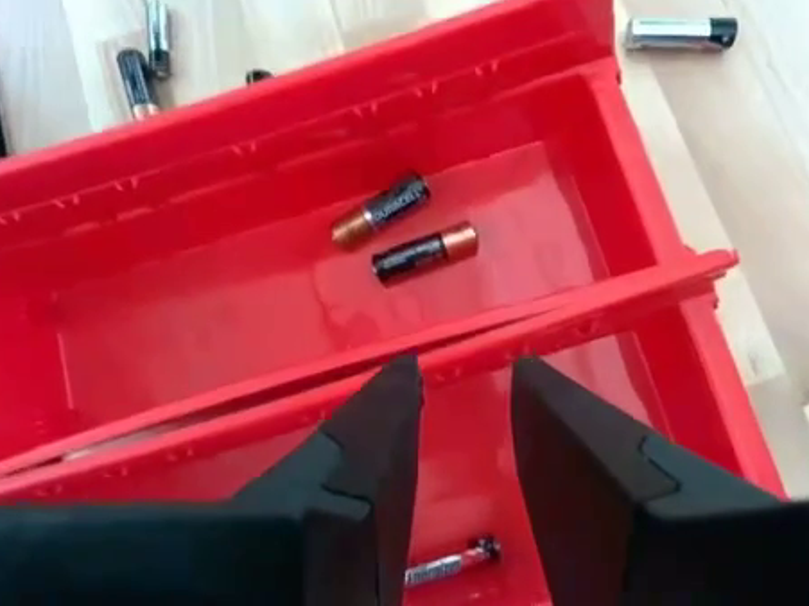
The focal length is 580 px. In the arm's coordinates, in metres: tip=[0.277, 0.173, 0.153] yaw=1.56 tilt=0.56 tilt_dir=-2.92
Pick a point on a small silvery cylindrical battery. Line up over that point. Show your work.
Small silvery cylindrical battery: pixel (652, 33)
Where the gripper would land: (490, 384)
Offset right in the picture ≈ 0.082 m
Offset up in the picture ≈ 0.167 m
Picture right, in the arm's axes = (cos(yaw), sin(yaw)) = (cos(1.56), sin(1.56)) = (0.011, 1.000)
Picture up, in the arm's axes = (-sin(yaw), cos(yaw)) = (-1.000, 0.011)
Move = offset right × picture right + offset up × picture up = 0.082 × (0.011, 1.000) + 0.167 × (-1.000, 0.011) = (-0.166, 0.084) m
New position = tip + move = (0.277, 0.173) + (-0.166, 0.084) = (0.111, 0.257) m
Distance to move = √((-0.166)² + 0.084²) = 0.186 m
Lined up to begin with (within 0.02 m)? 0.186 ≥ 0.02, so no
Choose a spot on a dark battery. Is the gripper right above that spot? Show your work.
Dark battery: pixel (447, 246)
Where the gripper would land: (490, 384)
Offset right in the picture ≈ -0.018 m
Offset up in the picture ≈ 0.062 m
Picture right, in the arm's axes = (cos(yaw), sin(yaw)) = (cos(1.56), sin(1.56)) = (0.011, 1.000)
Picture up, in the arm's axes = (-sin(yaw), cos(yaw)) = (-1.000, 0.011)
Move = offset right × picture right + offset up × picture up = -0.018 × (0.011, 1.000) + 0.062 × (-1.000, 0.011) = (-0.062, -0.017) m
New position = tip + move = (0.277, 0.173) + (-0.062, -0.017) = (0.215, 0.156) m
Distance to move = √((-0.062)² + (-0.017)²) = 0.064 m
Lined up (within 0.02 m)? 0.064 ≥ 0.02, so no
